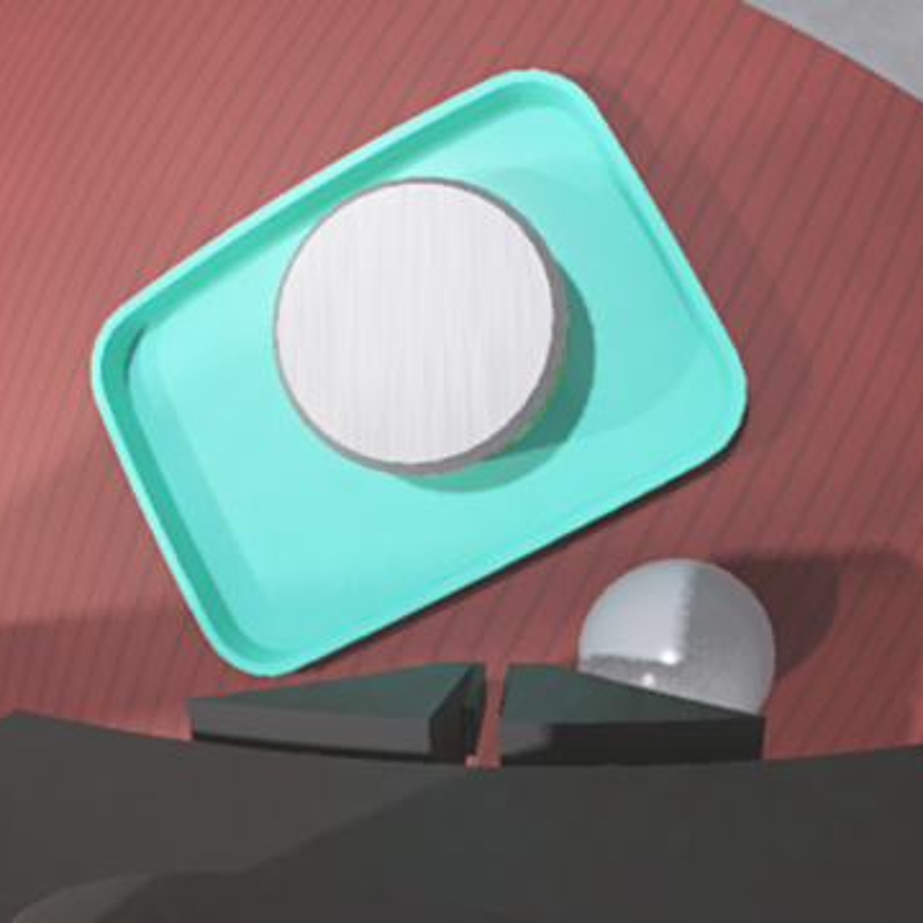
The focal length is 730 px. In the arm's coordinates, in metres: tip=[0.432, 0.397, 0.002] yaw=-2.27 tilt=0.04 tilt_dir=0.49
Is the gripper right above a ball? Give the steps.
Ball: pixel (683, 634)
Spot straight below the gripper: (530, 578)
Gap right in the picture ≈ 0.042 m
Gap up in the picture ≈ -0.003 m
Picture right, in the arm's axes = (cos(yaw), sin(yaw)) = (cos(-2.27), sin(-2.27)) = (-0.644, -0.765)
Picture up, in the arm's axes = (-sin(yaw), cos(yaw)) = (0.765, -0.644)
Move = gap right × picture right + gap up × picture up = 0.042 × (-0.644, -0.765) + (-0.003) × (0.765, -0.644) = (-0.029, -0.030) m
Target = tip + move = (0.432, 0.397) + (-0.029, -0.030) = (0.403, 0.367) m
Distance to move = √((-0.029)² + (-0.030)²) = 0.042 m
Lined up (within 0.02 m)? 0.042 ≥ 0.02, so no
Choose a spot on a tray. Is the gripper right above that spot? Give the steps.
Tray: pixel (378, 539)
Spot straight below the gripper: (530, 578)
Gap right in the picture ≈ -0.049 m
Gap up in the picture ≈ 0.012 m
Picture right, in the arm's axes = (cos(yaw), sin(yaw)) = (cos(-2.27), sin(-2.27)) = (-0.644, -0.765)
Picture up, in the arm's axes = (-sin(yaw), cos(yaw)) = (0.765, -0.644)
Move = gap right × picture right + gap up × picture up = -0.049 × (-0.644, -0.765) + 0.012 × (0.765, -0.644) = (0.041, 0.030) m
Target = tip + move = (0.432, 0.397) + (0.041, 0.030) = (0.473, 0.427) m
Distance to move = √(0.041² + 0.030²) = 0.051 m
Lined up (within 0.02 m)? 0.051 ≥ 0.02, so no
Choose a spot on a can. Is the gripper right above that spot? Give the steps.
Can: pixel (421, 326)
Spot straight below the gripper: (530, 578)
Gap right in the picture ≈ -0.027 m
Gap up in the picture ≈ 0.075 m
Picture right, in the arm's axes = (cos(yaw), sin(yaw)) = (cos(-2.27), sin(-2.27)) = (-0.644, -0.765)
Picture up, in the arm's axes = (-sin(yaw), cos(yaw)) = (0.765, -0.644)
Move = gap right × picture right + gap up × picture up = -0.027 × (-0.644, -0.765) + 0.075 × (0.765, -0.644) = (0.075, -0.028) m
Target = tip + move = (0.432, 0.397) + (0.075, -0.028) = (0.507, 0.369) m
Distance to move = √(0.075² + (-0.028)²) = 0.080 m
Lined up (within 0.02 m)? 0.080 ≥ 0.02, so no
